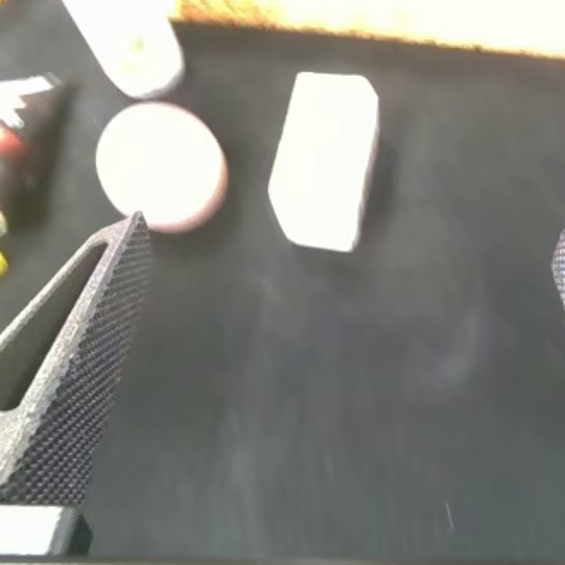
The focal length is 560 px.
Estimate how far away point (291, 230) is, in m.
0.301
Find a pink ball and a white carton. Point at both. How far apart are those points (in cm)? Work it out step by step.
Pink ball: at (160, 164), depth ≈ 29.5 cm
White carton: at (327, 158), depth ≈ 28.5 cm
Offset in the image plane ≈ 8.8 cm
Depth offset = 29.5 − 28.5 = 1.0 cm
Straight-line distance = √(offset in the image plane² + depth offset²) = √(8.8² + 1.0²) = 8.9 cm
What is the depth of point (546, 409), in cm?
25.6
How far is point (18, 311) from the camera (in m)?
0.314
